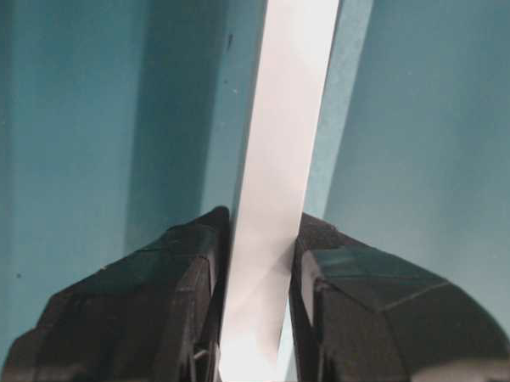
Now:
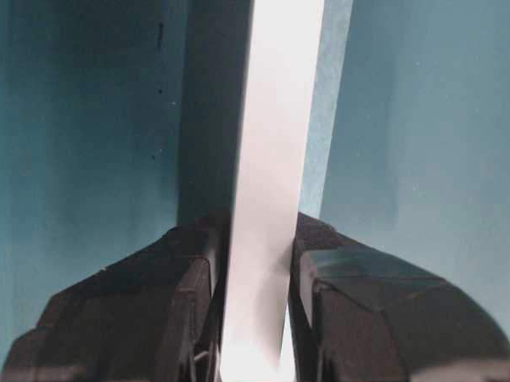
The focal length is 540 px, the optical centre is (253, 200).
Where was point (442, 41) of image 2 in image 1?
[435, 49]
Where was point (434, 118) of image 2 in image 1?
[424, 103]
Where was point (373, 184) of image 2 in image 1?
[377, 146]
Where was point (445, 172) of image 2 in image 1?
[428, 142]
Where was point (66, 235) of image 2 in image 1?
[157, 164]
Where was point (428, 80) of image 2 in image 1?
[422, 75]
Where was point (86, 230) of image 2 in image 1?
[172, 162]
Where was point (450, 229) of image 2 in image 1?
[428, 183]
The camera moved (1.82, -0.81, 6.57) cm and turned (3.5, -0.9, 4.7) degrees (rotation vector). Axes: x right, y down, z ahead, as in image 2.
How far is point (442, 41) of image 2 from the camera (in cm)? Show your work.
Same point in image 1: (435, 49)
Lens distortion: small
Corrected for the turn = (435, 49) rotated by (-3.5, 0.9, -4.7) degrees = (430, 69)
Parallax in y = 69 - 41 = 28 px
Pixels from centre = 69 - 200 = -131 px
Depth = (focal length · move down - pixels from centre · move ahead) / parallax = (540 · (-0.81) - (-131) · 6.57) / 28 = (-437.4 - (-860.67)) / 28 = 423.27 / 28 = 15.1 cm
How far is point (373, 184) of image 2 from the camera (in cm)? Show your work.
Same point in image 1: (377, 146)
Lens distortion: small
Corrected for the turn = (377, 146) rotated by (-3.5, 0.9, -4.7) degrees = (382, 169)
Parallax in y = 169 - 184 = -15 px
Pixels from centre = 169 - 200 = -31 px
Depth = (focal length · move down - pixels from centre · move ahead) / parallax = (540 · (-0.81) - (-31) · 6.57) / (-15) = (-437.4 - (-203.67)) / (-15) = -233.73 / (-15) = 15.6 cm
